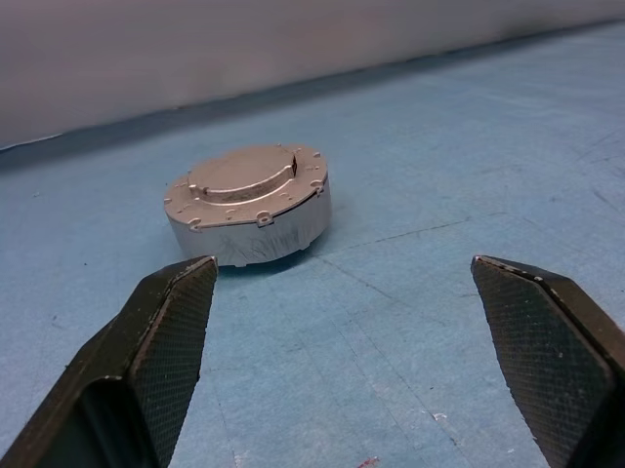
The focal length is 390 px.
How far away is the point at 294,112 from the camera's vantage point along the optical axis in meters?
0.453

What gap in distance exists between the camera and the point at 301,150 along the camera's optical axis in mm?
240

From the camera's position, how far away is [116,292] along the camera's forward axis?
21.7cm

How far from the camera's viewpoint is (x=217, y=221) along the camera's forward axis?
190 mm

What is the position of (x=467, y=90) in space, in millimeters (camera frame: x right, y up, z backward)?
(176, 168, -434)

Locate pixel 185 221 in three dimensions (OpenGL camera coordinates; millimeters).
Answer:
(-66, 8, -196)

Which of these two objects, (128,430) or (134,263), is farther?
(134,263)

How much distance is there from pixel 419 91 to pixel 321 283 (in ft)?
1.161

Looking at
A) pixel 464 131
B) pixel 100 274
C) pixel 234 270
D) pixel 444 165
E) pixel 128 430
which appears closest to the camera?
pixel 128 430

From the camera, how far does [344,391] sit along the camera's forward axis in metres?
0.141

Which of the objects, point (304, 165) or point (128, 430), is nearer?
point (128, 430)

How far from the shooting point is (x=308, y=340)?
0.537ft

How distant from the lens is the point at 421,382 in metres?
0.140

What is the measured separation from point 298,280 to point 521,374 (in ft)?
0.421

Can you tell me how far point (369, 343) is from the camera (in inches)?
6.20

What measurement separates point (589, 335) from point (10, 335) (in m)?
0.249

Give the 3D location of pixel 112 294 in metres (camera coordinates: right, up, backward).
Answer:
(-0.113, -0.033, -0.215)

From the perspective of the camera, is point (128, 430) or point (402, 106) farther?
point (402, 106)

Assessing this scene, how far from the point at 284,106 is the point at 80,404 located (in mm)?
463

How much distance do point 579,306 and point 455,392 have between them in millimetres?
79

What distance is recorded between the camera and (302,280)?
0.198 metres

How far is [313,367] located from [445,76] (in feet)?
1.527

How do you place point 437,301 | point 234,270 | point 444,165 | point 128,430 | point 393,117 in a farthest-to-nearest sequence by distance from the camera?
point 393,117, point 444,165, point 234,270, point 437,301, point 128,430
